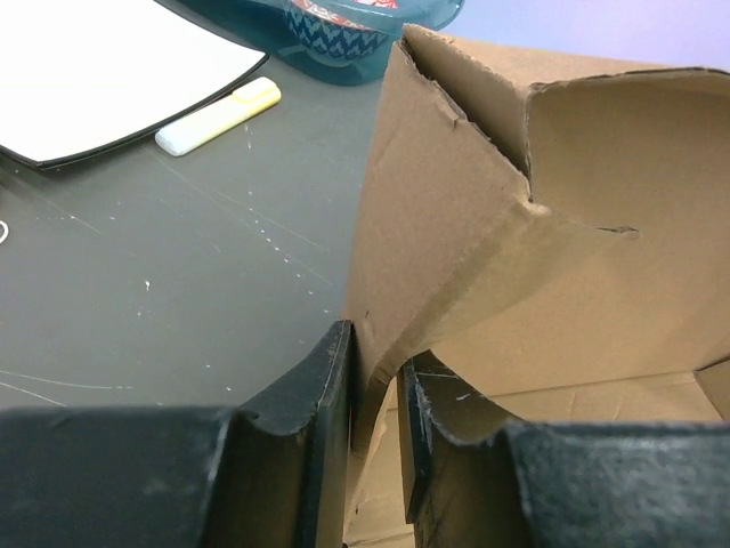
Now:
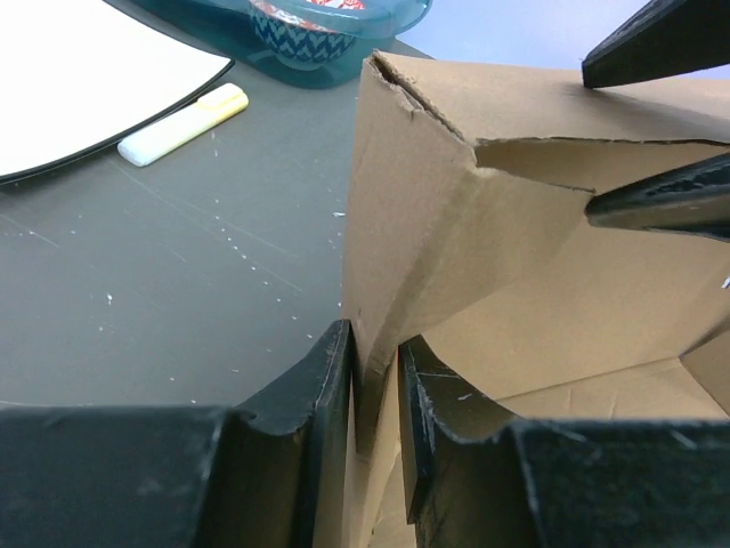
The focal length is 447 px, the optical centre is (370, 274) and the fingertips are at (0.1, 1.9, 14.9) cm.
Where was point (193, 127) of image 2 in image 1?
[227, 119]
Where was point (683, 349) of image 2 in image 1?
[699, 365]
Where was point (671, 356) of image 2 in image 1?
[684, 370]
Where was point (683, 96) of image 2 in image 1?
out of view
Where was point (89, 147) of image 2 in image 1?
[127, 136]
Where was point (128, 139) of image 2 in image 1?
[165, 129]
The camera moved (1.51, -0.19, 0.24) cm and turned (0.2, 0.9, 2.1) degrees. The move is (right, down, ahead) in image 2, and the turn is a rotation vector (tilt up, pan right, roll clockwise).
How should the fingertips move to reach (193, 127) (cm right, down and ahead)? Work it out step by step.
Match in image 1: (227, 119)
Lens distortion: small
With the camera's turn undone = (227, 119) rotated by (-0.2, -0.9, -2.1) degrees = (214, 125)
Parallax in x = 214 − 193 = 21 px
Pixels from centre = 214 − 370 = -156 px
Depth = (focal length × move right − pixels from centre × move ahead) / parallax = (447 × 1.51 − (-156) × 0.24) / 21 = (674.97 − (-37.44)) / 21 = 712.41 / 21 = 33.9 cm
Right of the camera ≈ -13.6 cm
Down from the camera ≈ -11.3 cm
Offset = (right, down, depth) − fingertips = (-13.6, -11.3, 33.9) − (0.1, 1.9, 14.9) = (-13.7, -13.2, 19.0) cm
Would the fingertips close on that exact spot? no
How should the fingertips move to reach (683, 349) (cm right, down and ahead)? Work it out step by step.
Match in image 1: (699, 365)
Lens distortion: small
With the camera's turn undone = (699, 365) rotated by (-0.2, -0.9, -2.1) degrees = (692, 354)
Parallax in x = 692 − 683 = 9 px, too small to triangulate
Depth ≈ 30.1 cm
Right of the camera ≈ 21.4 cm
Down from the camera ≈ 5.1 cm
Offset = (right, down, depth) − fingertips = (21.4, 5.1, 30.1) − (0.1, 1.9, 14.9) = (21.3, 3.2, 15.2) cm
Would the fingertips close on that exact spot? no
